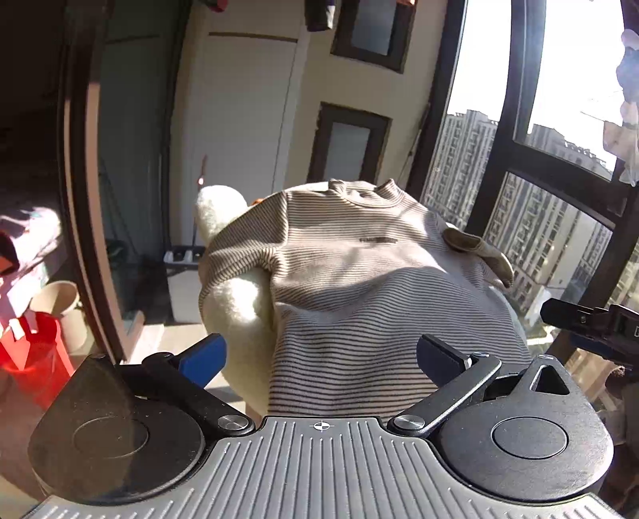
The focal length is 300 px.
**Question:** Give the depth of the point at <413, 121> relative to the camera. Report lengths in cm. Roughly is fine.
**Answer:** 170 centimeters

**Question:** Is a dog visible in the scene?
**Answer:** No, there is no dog visible in the scene.

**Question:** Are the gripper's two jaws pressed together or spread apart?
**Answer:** The two jaws of the gripper are spread apart.

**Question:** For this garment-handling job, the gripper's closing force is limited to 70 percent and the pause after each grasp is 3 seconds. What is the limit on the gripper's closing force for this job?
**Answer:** 70 percent

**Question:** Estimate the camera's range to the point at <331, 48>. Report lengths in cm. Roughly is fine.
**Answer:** 143 centimeters

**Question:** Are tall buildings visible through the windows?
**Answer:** Yes, tall buildings are visible through the windows.

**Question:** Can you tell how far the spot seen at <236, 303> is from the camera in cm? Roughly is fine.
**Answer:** 31 centimeters

